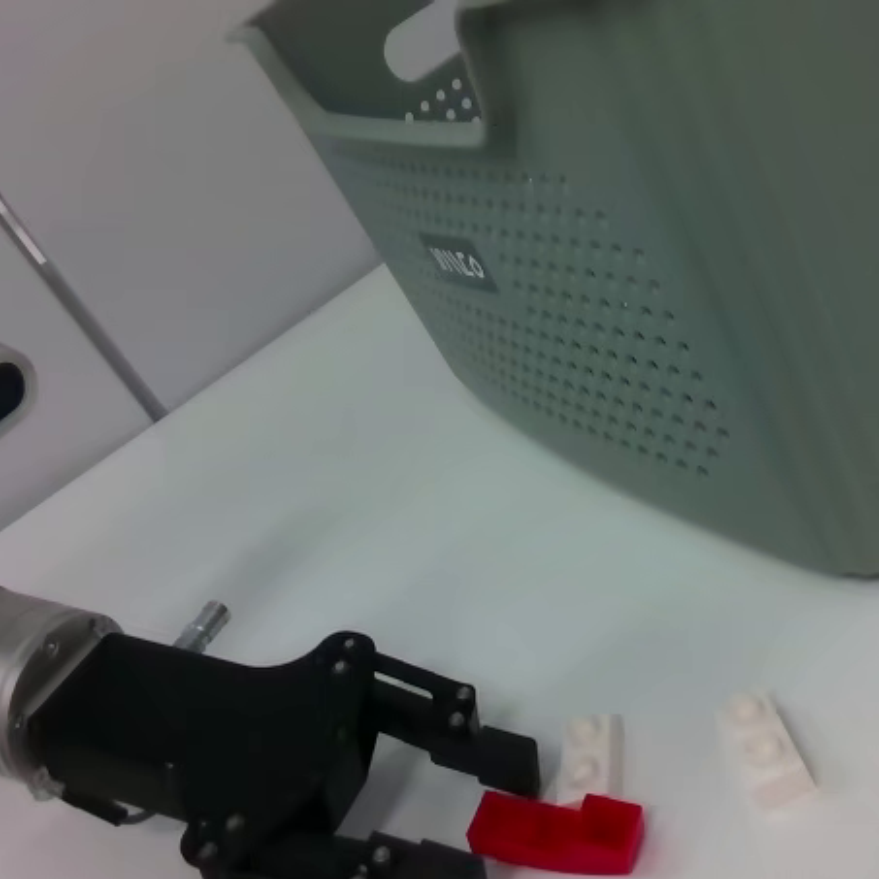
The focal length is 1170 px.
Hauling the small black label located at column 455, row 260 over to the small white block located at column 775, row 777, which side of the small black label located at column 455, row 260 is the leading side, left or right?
Right.

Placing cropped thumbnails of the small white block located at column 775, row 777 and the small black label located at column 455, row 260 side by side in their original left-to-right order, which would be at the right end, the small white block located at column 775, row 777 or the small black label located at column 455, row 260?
The small white block.

